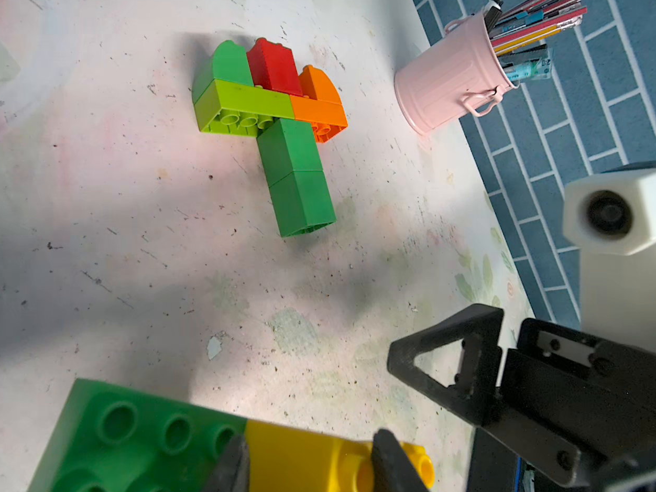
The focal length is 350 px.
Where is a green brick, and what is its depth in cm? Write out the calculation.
Position in the image: (225, 66)
Edge pixels: (196, 75), (247, 60)
Size in pixels = sqrt((247 - 196)**2 + (75 - 60)**2) = 53 px
Physical size ~ 3.6 cm
Depth = focal length * physical size / size in pixels = 350 * 3.6 / 53 = 23.8 cm
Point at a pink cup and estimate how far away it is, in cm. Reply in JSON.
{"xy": [452, 79], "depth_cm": 41.3}
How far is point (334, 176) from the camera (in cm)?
33.6
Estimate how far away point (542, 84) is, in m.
0.562
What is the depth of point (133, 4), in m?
0.236
